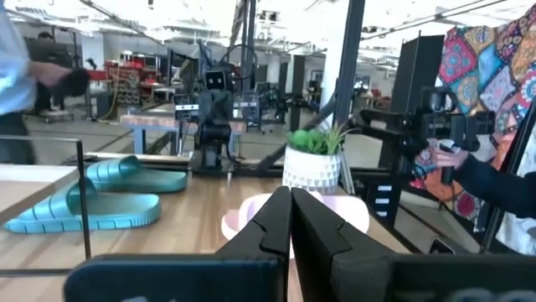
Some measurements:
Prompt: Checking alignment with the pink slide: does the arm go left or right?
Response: Right.

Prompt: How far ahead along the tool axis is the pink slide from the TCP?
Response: Roughly 33.3 cm.

